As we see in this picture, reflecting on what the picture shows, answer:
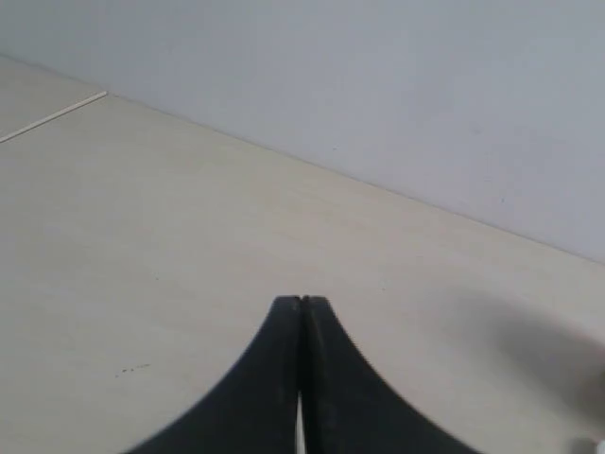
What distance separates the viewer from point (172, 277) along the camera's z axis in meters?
0.41

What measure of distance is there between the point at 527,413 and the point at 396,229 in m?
0.26

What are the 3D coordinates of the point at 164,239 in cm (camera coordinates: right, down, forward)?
(-13.1, 3.3, 45.1)

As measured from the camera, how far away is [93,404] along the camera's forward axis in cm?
29.4

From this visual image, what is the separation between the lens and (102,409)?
11.53 inches

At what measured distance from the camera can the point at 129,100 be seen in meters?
0.71

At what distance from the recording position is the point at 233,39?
62.4cm

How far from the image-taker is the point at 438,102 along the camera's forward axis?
0.61 metres

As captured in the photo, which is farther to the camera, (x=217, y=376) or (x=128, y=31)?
(x=128, y=31)

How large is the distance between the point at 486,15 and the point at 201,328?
0.47 metres

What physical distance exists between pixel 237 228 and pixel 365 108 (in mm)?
260

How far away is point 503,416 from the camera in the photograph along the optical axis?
0.38 metres

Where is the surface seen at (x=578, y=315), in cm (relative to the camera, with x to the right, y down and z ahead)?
(32.2, 12.7, 54.6)

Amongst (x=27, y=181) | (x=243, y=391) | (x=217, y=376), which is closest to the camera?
(x=243, y=391)

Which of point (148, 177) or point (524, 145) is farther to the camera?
point (524, 145)

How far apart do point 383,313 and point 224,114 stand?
0.39m

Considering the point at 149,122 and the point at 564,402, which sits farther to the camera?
the point at 149,122

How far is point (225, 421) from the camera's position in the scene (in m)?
0.07

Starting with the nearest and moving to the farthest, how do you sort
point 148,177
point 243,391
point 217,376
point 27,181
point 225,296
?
point 243,391, point 217,376, point 225,296, point 27,181, point 148,177

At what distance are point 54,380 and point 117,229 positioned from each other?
0.17m

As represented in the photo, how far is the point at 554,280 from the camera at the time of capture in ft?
1.98

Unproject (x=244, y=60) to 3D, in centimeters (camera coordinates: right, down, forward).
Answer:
(-7.6, -19.8, 63.6)

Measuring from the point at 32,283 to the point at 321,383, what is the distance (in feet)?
1.16
